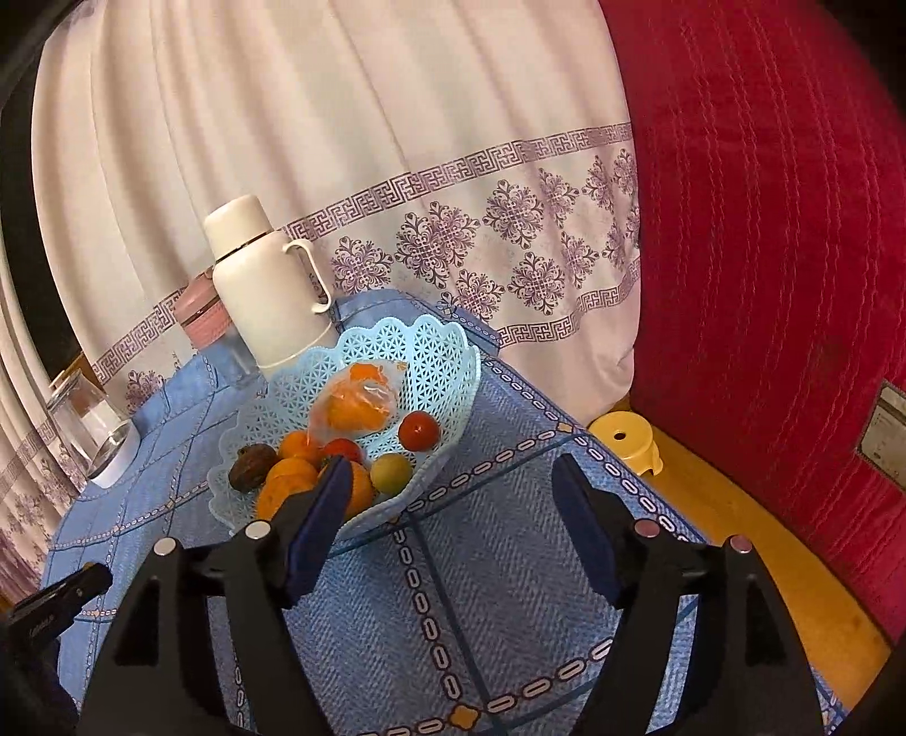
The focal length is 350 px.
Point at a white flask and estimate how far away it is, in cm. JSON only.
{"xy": [266, 295], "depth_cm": 37.7}
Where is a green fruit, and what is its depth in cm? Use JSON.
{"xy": [391, 474], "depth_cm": 19.9}
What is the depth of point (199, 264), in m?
0.51
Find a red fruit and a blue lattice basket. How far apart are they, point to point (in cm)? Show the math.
Red fruit: at (419, 431), depth ~ 22.4 cm
Blue lattice basket: at (436, 351), depth ~ 27.1 cm
Gap across the image ~ 5.5 cm
Depth gap = 27.1 - 22.4 = 4.7 cm
Distance = sqrt(gap across the image**2 + depth gap**2) = sqrt(5.5**2 + 4.7**2) = 7.2 cm
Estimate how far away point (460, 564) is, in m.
0.16
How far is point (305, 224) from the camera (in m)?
0.56
